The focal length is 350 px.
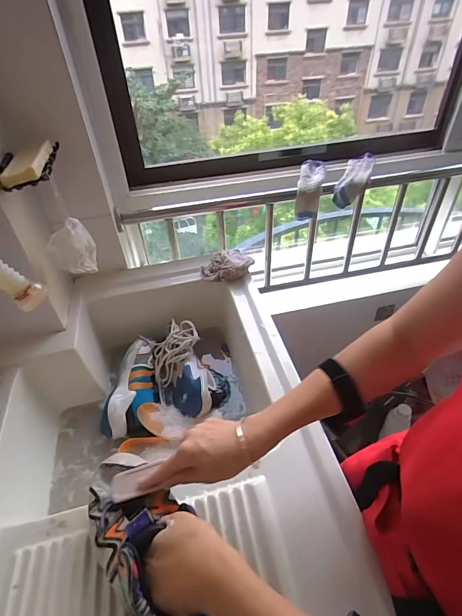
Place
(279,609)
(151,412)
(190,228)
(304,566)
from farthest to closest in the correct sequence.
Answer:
(190,228), (151,412), (304,566), (279,609)

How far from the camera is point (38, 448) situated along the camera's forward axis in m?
0.692

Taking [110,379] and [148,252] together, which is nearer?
[110,379]

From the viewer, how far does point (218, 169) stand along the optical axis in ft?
3.427

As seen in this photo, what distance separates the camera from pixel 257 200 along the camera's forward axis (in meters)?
0.971

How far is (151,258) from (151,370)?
48.0 cm

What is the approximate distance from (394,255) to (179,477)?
1.252m

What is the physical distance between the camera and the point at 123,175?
926mm

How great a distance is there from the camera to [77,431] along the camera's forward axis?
0.743 meters

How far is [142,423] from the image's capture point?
71.1 centimetres

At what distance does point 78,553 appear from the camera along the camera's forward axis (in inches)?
17.97

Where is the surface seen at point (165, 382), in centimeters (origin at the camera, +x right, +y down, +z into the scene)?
(-15.2, 17.3, 81.6)

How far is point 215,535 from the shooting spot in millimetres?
320

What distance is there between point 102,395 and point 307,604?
57.6 cm

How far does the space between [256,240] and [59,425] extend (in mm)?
1517

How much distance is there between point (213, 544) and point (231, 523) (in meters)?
0.169

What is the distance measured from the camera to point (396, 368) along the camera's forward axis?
0.407 m

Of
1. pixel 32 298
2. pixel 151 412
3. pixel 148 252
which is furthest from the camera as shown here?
pixel 148 252

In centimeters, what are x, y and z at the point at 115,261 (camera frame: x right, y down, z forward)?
(-30.4, -12.1, 92.3)

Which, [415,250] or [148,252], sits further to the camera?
[415,250]

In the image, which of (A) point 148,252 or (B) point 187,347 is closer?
(B) point 187,347

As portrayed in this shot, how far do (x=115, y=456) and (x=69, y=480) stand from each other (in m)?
0.246

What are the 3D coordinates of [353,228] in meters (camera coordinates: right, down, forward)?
(0.358, -0.233, 1.028)
